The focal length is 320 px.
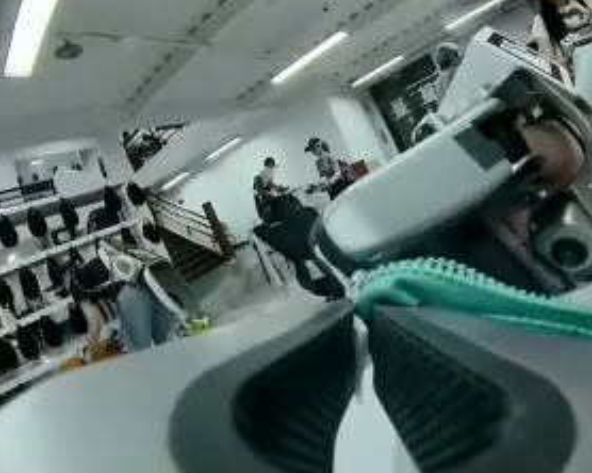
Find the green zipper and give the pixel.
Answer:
(569, 320)

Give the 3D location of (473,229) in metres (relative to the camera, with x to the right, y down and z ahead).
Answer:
(0.073, 0.000, 0.122)

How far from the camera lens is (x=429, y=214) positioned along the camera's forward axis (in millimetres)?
106

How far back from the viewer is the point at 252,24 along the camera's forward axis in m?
2.929

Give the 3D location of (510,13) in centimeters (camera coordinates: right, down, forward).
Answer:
(345.1, -351.1, 363.9)

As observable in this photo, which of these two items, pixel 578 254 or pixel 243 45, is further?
pixel 243 45

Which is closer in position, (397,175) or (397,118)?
(397,175)

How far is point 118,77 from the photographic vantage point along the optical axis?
117.29 inches

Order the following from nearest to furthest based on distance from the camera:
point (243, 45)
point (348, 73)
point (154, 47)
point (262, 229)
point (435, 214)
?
point (435, 214) < point (262, 229) < point (154, 47) < point (243, 45) < point (348, 73)

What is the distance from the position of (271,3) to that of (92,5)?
65.17 inches

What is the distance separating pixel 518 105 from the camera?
11.5cm

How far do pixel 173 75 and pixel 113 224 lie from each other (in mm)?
1626

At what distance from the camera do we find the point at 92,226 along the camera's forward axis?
2890 millimetres

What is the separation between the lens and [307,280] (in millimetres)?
2280

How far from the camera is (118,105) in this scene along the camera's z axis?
3555mm

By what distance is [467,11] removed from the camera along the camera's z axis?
3.697 metres

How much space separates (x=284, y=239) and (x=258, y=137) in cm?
357.0

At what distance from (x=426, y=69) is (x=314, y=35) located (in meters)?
2.148
